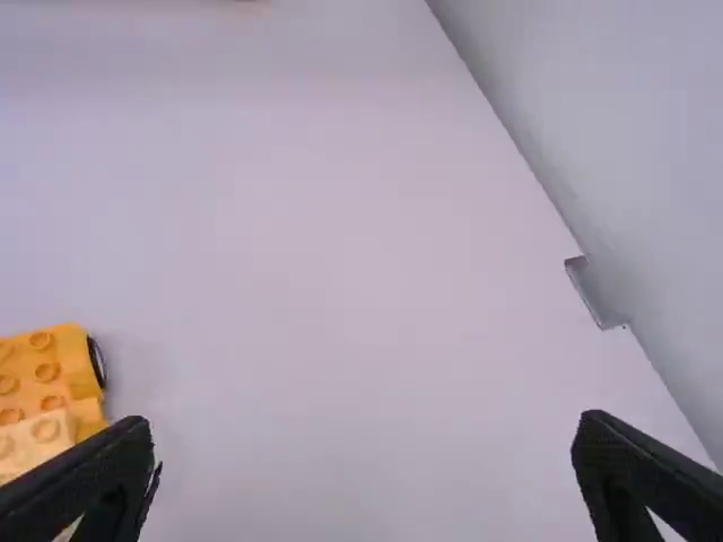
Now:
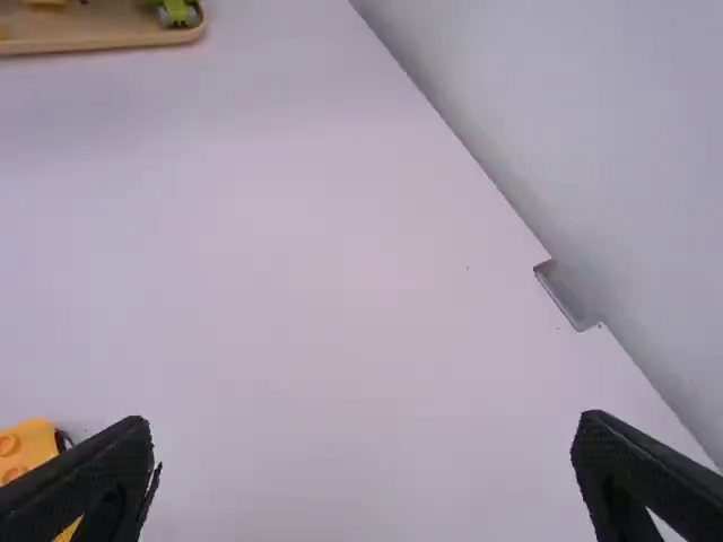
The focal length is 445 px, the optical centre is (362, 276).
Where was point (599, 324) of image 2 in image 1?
[623, 325]
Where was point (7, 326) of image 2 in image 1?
[51, 237]
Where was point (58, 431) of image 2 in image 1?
[89, 339]
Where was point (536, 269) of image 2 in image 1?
[567, 262]
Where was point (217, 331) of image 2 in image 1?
[248, 272]
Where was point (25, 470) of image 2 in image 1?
[58, 366]
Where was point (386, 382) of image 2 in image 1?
[406, 346]
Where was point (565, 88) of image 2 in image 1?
[623, 83]
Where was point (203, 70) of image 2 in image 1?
[263, 25]
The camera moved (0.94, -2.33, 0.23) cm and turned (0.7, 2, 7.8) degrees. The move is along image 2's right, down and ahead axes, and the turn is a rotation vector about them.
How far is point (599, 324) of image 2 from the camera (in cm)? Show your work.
In image 1: (623, 325)
Lens distortion: small
Corrected for the turn = (623, 325) rotated by (-0.7, -2, -7.8) degrees = (607, 295)
Shift in y = 295 - 324 = -29 px
Pixels from centre = 295 - 276 = 19 px
Depth = (focal length * move down - pixels from centre * move ahead) / shift = (445 * (-2.33) - 19 * 0.23) / (-29) = (-1036.85 - 4.37) / (-29) = -1041.22 / (-29) = 35.9 cm
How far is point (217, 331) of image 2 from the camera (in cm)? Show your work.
In image 1: (248, 272)
Lens distortion: small
Corrected for the turn = (248, 272) rotated by (-0.7, -2, -7.8) degrees = (232, 294)
Shift in y = 294 - 331 = -37 px
Pixels from centre = 294 - 276 = 18 px
Depth = (focal length * move down - pixels from centre * move ahead) / shift = (445 * (-2.33) - 18 * 0.23) / (-37) = (-1036.85 - 4.14) / (-37) = -1040.99 / (-37) = 28.1 cm
